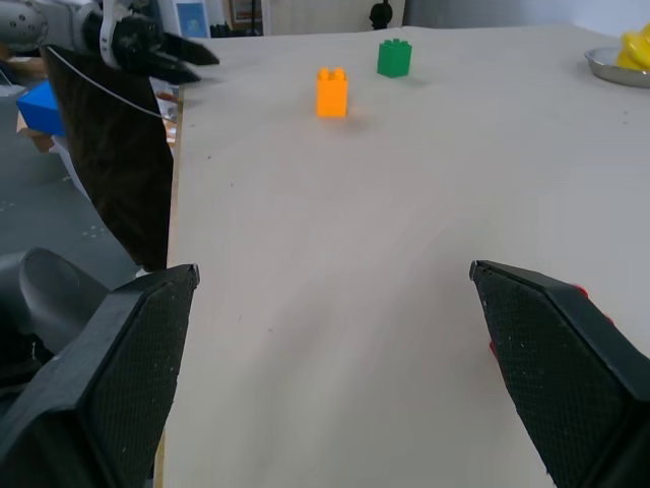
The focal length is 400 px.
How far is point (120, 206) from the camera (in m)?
1.013
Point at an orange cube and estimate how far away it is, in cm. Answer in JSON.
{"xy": [330, 81], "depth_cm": 39.5}
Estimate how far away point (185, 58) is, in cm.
51.3
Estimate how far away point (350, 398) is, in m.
0.176
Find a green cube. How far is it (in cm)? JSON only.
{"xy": [393, 63], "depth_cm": 51.5}
